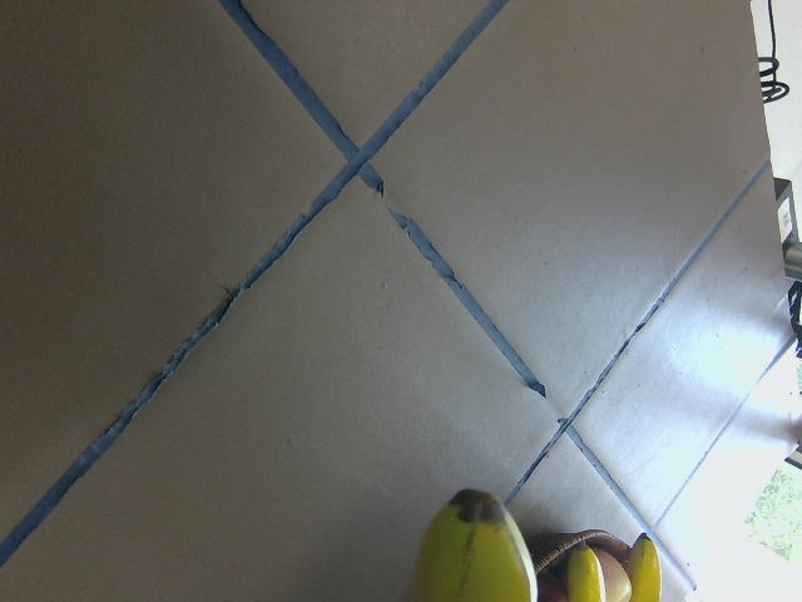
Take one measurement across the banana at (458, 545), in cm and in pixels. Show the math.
Real span ≈ 2.8 cm
Opposite edges: (421, 545), (524, 545)
Apparent span = 524 - 421 = 103 px
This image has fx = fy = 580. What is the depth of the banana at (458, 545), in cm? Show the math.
Distance = focal length · real span / apparent span = 580 · 2.8 / 103 = 15.8 cm
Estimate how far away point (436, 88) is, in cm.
37.0
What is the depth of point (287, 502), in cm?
41.8
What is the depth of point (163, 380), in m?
0.330
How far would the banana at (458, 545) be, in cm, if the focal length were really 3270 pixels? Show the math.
Distance = focal length · real span / apparent span = 3270 · 2.8 / 103 = 88.9 cm
